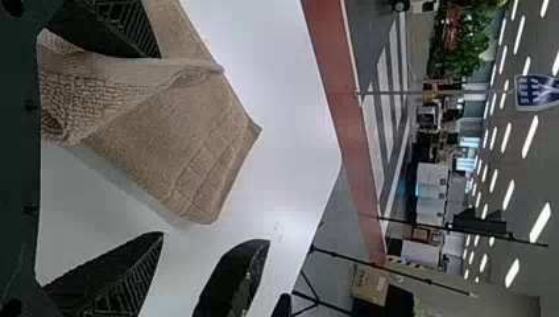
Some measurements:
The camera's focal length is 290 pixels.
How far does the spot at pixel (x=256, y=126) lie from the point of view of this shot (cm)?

40.6 cm.

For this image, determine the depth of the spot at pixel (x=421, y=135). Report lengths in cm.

846.5 cm.

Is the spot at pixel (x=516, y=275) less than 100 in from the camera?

Nope.

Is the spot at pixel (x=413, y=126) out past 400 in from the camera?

Nope.

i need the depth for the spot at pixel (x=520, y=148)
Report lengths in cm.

701.8 cm.

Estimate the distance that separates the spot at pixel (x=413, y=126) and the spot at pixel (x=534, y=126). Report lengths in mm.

2572 mm.

